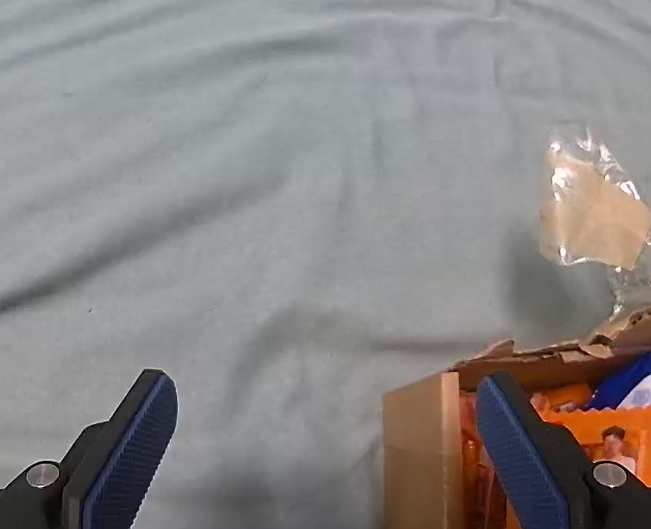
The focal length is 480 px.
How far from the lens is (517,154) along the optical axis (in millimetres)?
280

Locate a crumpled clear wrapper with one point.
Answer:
[593,203]

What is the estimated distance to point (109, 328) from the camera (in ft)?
0.685

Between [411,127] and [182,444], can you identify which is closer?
[182,444]

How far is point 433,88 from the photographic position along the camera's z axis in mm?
289

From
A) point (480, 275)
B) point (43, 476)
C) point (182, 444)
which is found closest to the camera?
point (43, 476)

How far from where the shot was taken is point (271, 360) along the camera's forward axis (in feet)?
0.708

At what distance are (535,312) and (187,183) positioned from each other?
0.199 metres

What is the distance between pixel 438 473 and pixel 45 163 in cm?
24.7

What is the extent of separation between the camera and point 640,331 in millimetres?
175

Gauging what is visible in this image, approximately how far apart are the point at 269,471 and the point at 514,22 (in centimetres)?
36.2

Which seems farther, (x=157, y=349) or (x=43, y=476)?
(x=157, y=349)

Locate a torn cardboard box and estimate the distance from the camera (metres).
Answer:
(415,527), 0.170 metres

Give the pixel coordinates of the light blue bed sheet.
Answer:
(177, 106)

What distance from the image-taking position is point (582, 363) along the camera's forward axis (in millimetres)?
181

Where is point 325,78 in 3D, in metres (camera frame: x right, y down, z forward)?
(0.000, -0.113, 0.279)

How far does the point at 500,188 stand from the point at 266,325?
0.157 m

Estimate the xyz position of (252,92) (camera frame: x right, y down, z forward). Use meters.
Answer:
(-0.043, -0.101, 0.267)

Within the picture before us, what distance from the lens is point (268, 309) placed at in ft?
0.734

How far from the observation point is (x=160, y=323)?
214mm
